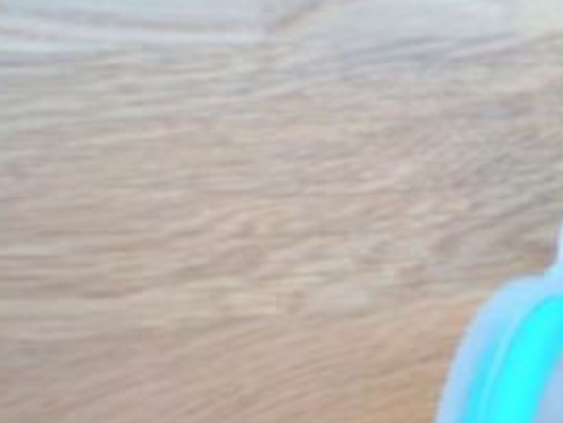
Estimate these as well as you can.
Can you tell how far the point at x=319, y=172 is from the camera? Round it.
About 24 cm.
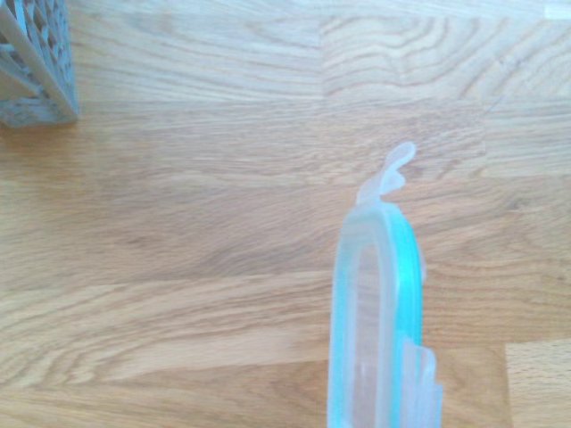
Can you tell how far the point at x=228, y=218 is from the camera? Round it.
About 30 cm.
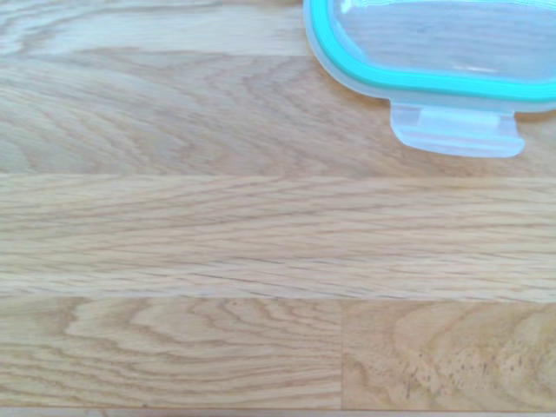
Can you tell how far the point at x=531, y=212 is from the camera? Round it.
About 21 cm.
